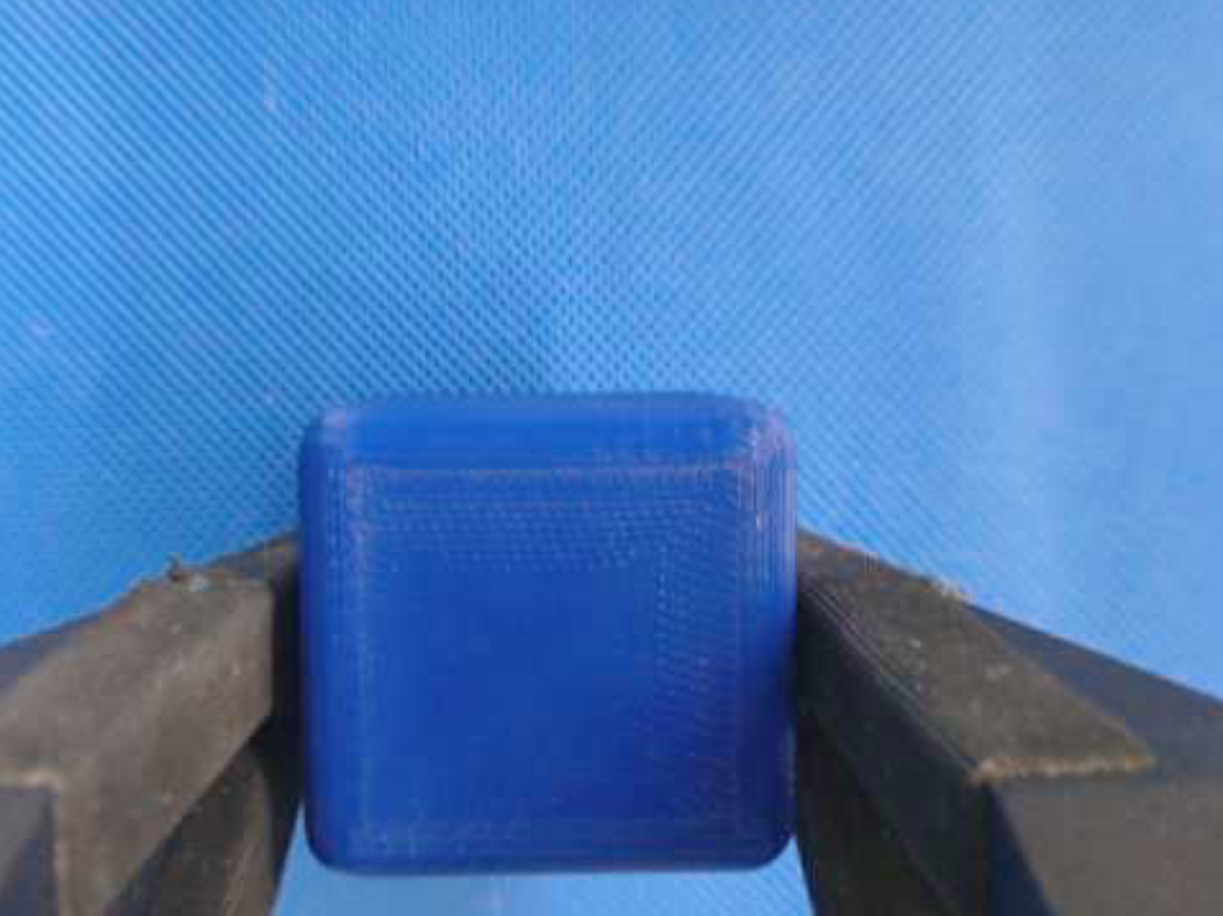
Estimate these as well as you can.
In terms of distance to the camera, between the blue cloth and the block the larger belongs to the blue cloth.
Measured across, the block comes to 4 centimeters.
